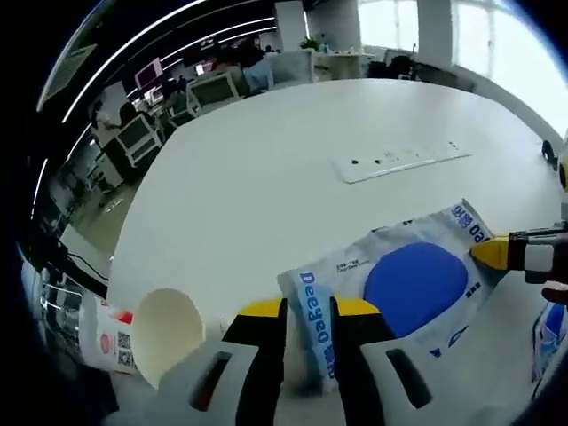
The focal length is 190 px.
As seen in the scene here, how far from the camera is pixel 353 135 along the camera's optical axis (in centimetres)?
30.4

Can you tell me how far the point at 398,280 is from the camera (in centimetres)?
13.7

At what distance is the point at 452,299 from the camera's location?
0.376 feet

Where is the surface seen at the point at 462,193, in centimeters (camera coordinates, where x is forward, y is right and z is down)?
(19.4, 22.9, -3.7)

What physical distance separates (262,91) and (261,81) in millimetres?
112

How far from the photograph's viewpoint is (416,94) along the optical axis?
466 millimetres

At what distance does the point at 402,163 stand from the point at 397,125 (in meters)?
0.140

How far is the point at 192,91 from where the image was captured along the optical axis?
1221 millimetres

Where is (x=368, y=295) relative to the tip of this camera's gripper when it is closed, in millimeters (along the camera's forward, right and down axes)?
(11, 56, 10)

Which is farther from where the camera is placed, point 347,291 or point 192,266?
point 192,266

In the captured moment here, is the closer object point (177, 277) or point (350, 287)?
point (350, 287)

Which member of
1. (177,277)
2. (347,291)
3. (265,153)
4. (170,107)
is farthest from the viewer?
(170,107)

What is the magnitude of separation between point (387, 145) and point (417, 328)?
0.892ft

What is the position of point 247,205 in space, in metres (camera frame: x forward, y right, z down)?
(0.235, -0.071, -0.018)

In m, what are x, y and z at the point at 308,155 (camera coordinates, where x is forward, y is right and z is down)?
(0.281, 0.009, -0.098)

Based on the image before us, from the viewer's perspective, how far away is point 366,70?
190.9cm

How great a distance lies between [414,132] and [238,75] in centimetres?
163.5

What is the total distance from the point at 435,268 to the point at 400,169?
0.511ft

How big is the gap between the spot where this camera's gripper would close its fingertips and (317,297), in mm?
17

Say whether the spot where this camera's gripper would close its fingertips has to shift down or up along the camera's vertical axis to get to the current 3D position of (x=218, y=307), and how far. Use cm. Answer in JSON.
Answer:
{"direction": "down", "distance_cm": 3.7}

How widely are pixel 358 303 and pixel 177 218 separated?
0.894 feet

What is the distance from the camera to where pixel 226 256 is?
0.635 feet

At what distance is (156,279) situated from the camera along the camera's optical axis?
185 mm

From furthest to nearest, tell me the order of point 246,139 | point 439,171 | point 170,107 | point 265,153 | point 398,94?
point 170,107 → point 398,94 → point 246,139 → point 265,153 → point 439,171

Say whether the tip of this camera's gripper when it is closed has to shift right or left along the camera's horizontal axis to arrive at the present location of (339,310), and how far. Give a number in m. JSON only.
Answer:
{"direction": "right", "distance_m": 0.023}

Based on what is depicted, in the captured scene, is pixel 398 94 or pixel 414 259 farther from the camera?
pixel 398 94

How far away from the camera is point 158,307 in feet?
0.284
